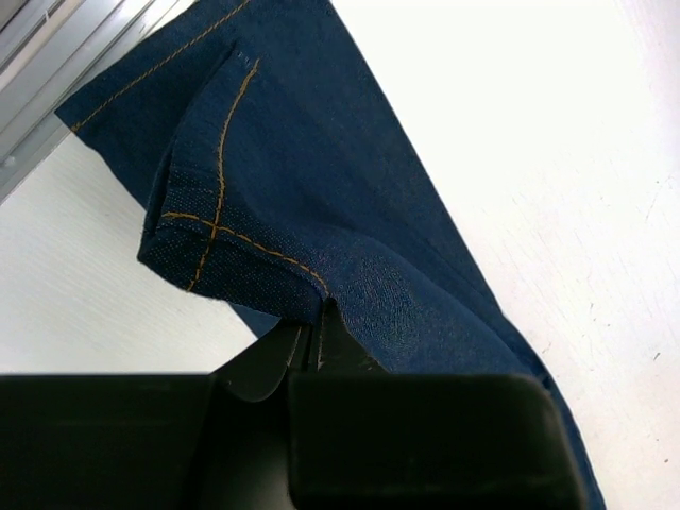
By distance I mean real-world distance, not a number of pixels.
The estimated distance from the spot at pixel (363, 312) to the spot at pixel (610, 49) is 24.1 cm.
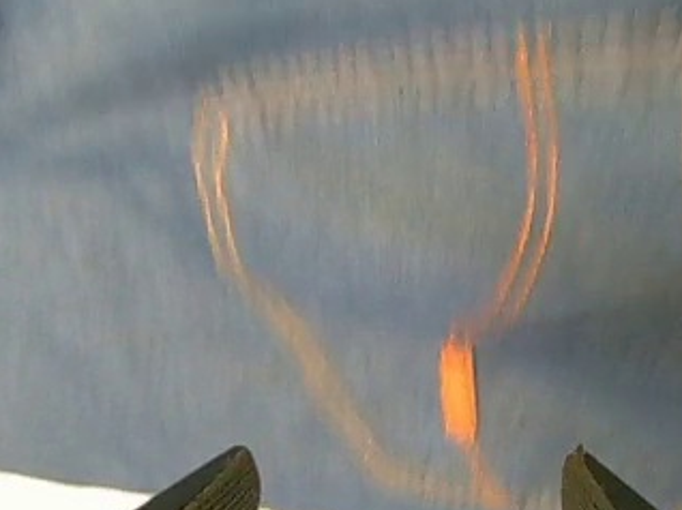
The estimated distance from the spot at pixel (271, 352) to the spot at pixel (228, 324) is 1.7 cm.
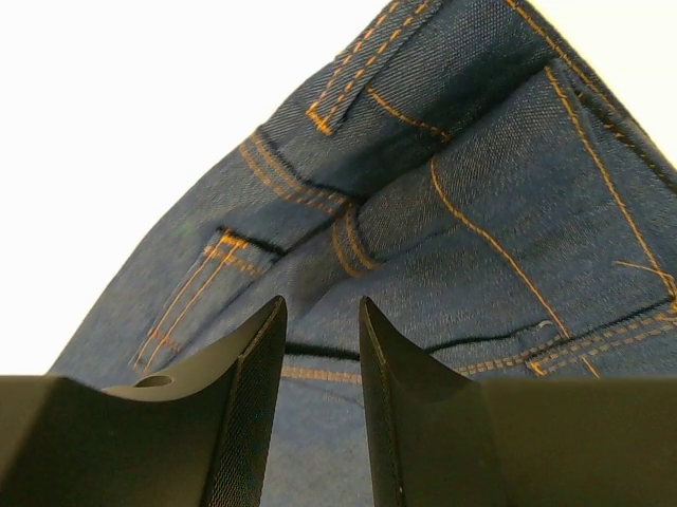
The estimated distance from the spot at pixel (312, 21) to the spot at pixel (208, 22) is 3.1 cm.
